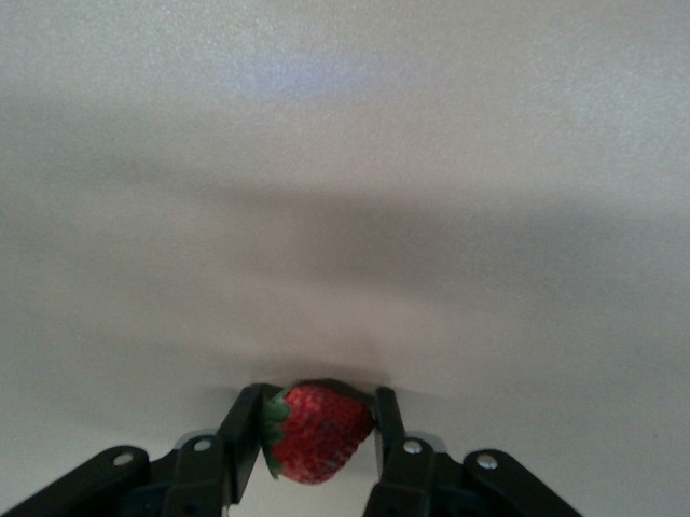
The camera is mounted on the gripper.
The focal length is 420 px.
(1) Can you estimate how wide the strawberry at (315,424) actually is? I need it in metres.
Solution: 0.038
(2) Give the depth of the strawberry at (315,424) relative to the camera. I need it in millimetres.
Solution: 135
